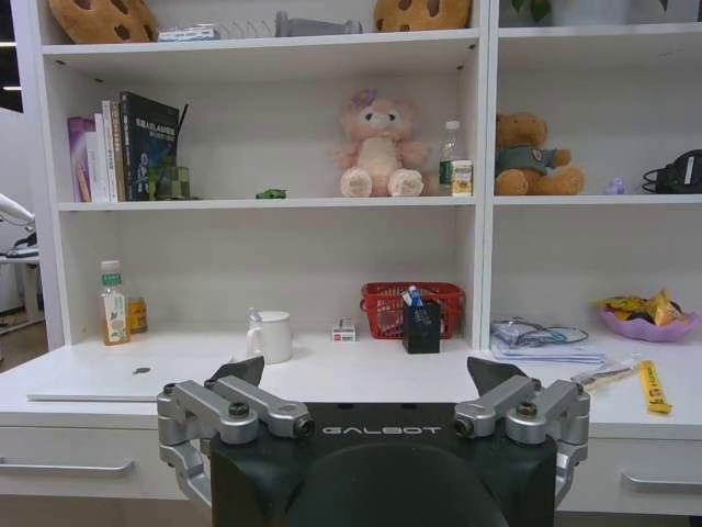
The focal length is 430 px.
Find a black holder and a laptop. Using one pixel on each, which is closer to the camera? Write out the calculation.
Black holder: at (422, 324), depth ≈ 95.2 cm
Laptop: at (105, 378), depth ≈ 81.1 cm
Compare the depths: 81.1 < 95.2
Closer to the camera: laptop
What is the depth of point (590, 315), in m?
1.190
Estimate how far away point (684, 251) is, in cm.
115.0
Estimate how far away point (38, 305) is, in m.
4.308
